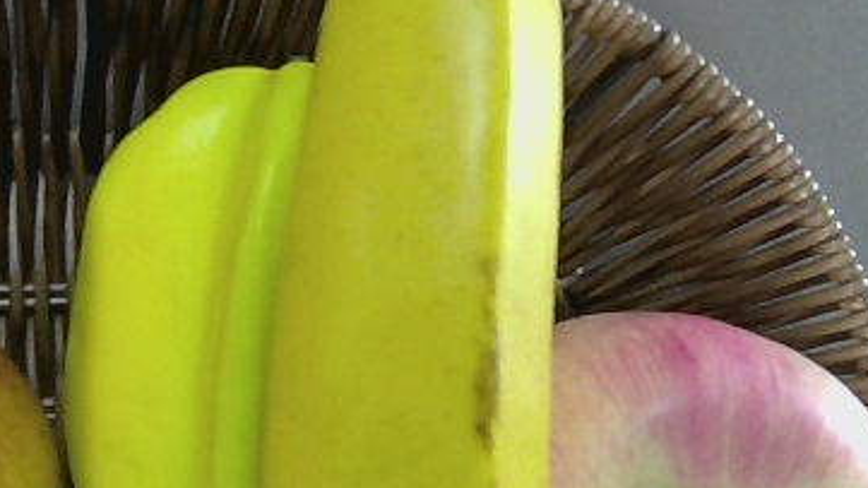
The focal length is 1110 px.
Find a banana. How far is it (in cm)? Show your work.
Location: (407, 393)
Endpoints: (274, 321), (548, 326)
Size in the image = sqrt((548 - 274)^2 + (326 - 321)^2) = 274 px
Actual size ≈ 3.8 cm
Depth = focal length * actual size / size in the image = 1110 * 3.8 / 274 = 15.4 cm
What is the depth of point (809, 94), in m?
0.271
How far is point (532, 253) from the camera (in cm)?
15.1
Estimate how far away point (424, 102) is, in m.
0.151
